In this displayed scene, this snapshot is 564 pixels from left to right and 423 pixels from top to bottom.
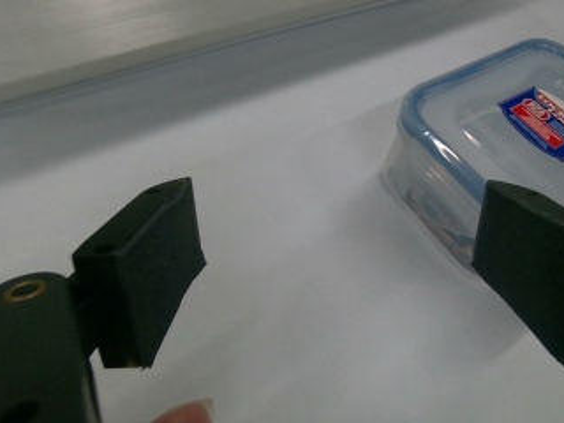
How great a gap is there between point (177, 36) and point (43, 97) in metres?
0.075

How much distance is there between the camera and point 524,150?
0.477ft

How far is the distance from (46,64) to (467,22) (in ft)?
0.949

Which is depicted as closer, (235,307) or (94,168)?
(235,307)

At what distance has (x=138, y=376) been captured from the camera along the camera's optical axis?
5.38 inches

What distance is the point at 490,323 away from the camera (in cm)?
16.2

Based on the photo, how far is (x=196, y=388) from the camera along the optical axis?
0.137 m

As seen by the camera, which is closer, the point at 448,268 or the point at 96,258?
the point at 96,258

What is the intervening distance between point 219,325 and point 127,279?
0.081m

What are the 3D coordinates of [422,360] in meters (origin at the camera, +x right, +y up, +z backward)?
(0.057, -0.061, -0.151)

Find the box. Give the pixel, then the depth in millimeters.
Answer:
(536,147), 147 millimeters

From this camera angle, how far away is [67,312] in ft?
0.214

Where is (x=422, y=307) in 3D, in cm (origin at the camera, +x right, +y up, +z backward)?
(6.1, -4.2, -16.3)

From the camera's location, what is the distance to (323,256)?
17.1cm

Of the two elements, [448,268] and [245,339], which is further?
[448,268]

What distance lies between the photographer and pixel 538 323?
0.271 feet

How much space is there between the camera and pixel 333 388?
14.2 cm

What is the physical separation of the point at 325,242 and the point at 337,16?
0.586 ft
